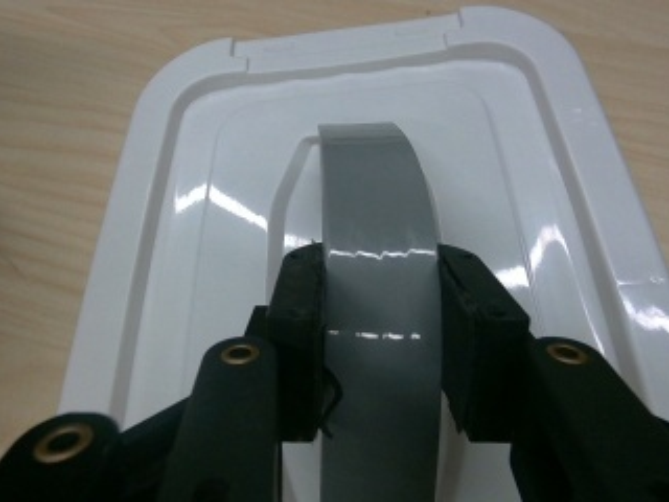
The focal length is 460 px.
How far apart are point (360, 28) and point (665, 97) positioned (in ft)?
0.441

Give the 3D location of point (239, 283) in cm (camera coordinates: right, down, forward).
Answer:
(-3.3, 1.1, 15.9)

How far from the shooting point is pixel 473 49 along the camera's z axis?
0.199 meters

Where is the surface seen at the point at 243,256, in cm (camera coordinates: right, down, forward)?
(-3.3, 0.2, 16.4)

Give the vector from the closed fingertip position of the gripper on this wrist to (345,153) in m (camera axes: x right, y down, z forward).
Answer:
(-0.007, -0.032, 0.008)

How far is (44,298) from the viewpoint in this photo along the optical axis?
17.1 cm

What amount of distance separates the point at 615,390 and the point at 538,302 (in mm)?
96

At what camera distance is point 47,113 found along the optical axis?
0.701ft

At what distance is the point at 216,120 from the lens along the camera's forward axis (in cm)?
19.5

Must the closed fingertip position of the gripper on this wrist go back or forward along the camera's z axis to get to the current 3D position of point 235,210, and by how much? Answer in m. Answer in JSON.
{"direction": "forward", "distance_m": 0.061}

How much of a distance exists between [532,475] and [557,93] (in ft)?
0.539

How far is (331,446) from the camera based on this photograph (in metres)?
0.088

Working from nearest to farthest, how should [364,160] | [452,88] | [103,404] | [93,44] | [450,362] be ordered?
[450,362], [364,160], [103,404], [452,88], [93,44]

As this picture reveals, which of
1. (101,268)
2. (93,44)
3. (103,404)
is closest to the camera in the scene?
(103,404)

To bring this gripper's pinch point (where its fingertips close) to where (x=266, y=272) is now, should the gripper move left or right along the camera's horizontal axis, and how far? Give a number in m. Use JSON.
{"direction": "left", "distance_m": 0.034}

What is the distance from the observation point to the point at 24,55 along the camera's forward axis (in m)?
0.234

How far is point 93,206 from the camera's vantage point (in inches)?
7.41

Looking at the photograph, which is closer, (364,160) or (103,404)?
(364,160)

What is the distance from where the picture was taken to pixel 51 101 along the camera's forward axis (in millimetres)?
217

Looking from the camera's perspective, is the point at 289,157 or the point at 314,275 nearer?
the point at 314,275

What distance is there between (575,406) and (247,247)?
0.414 ft

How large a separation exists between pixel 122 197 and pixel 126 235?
1.8cm

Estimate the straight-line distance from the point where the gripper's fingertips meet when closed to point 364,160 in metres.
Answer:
0.030

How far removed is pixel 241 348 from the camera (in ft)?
0.231

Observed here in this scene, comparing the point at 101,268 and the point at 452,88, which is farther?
the point at 452,88

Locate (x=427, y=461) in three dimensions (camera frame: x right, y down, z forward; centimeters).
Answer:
(1.8, 4.1, 8.8)

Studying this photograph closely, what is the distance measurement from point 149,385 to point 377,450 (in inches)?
3.56
